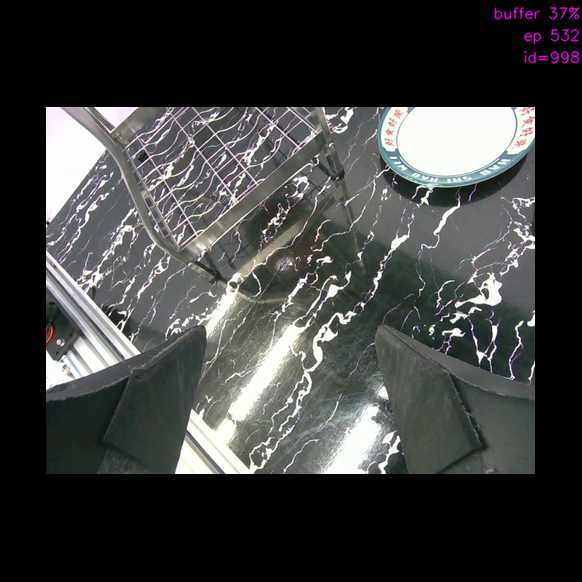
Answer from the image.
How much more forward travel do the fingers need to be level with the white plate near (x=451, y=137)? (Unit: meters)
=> 0.354 m
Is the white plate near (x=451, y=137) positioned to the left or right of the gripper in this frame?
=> Right
